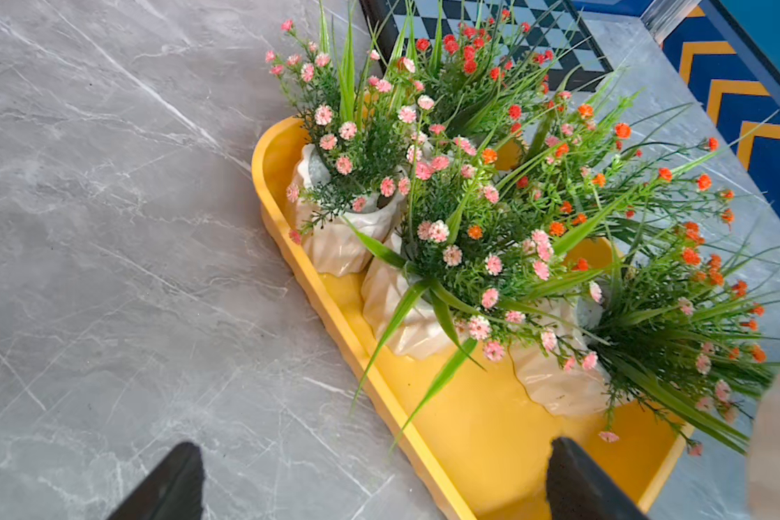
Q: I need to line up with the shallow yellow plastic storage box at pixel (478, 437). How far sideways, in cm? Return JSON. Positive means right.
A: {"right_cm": 7.8}
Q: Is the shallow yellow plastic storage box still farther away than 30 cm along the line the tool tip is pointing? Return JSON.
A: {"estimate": false}
